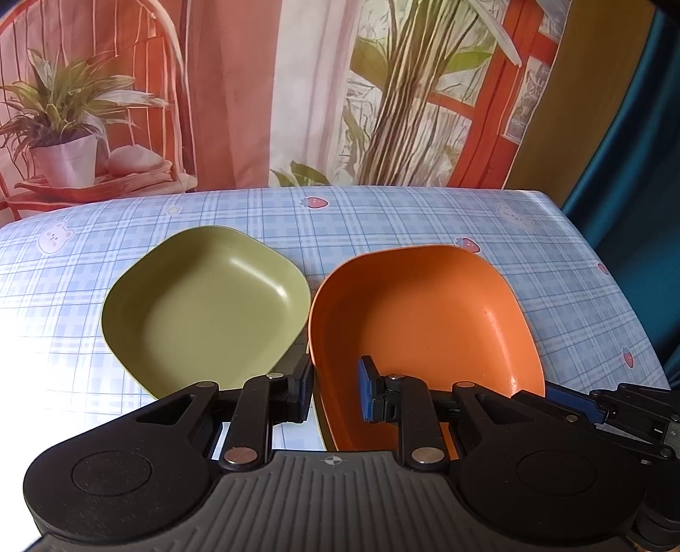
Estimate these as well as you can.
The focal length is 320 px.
[request] which one closer to camera, the orange square plate at (425, 323) or the spot at pixel (406, 148)?
[reply] orange square plate at (425, 323)
[request] how far apart the orange square plate at (425, 323) and the green square plate at (204, 305)
[cm] Digits only.
[reply] 15.5
[request] The green square plate at (204, 305) is less than 30 cm from camera, true?
[reply] yes
